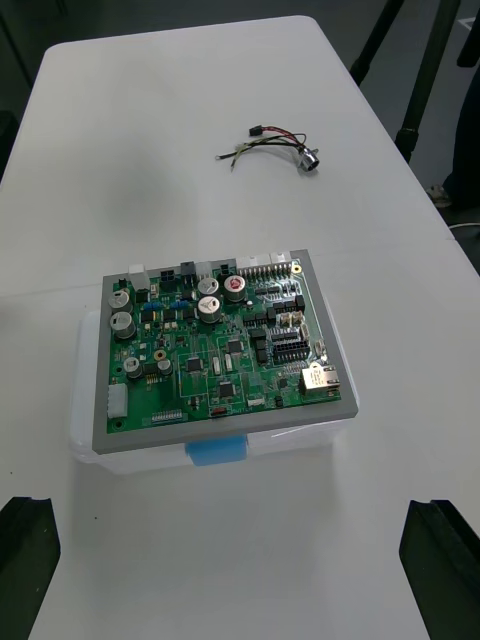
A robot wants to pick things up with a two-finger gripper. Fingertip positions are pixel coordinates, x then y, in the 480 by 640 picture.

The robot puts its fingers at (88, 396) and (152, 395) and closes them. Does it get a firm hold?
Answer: Yes

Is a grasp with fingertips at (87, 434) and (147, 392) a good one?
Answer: No

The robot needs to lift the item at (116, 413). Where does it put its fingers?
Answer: [[95, 403], [142, 401]]

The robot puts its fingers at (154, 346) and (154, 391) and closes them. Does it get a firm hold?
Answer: Yes

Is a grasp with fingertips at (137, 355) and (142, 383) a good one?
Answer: Yes

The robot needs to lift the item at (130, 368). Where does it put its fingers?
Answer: [[149, 349], [149, 388]]

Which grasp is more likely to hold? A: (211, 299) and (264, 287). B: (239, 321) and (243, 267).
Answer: B

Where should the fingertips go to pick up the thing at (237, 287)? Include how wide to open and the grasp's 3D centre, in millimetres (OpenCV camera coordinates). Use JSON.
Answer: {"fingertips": [[232, 265], [235, 323]], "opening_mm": 61, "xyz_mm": [0, -24, 334]}

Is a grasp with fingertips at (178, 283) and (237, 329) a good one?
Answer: Yes

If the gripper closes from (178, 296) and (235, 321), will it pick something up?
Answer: Yes

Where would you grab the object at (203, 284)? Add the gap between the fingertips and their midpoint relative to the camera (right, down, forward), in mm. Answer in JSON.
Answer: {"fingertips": [[208, 272], [210, 338]], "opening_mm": 66, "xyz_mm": [-21, -15, 330]}

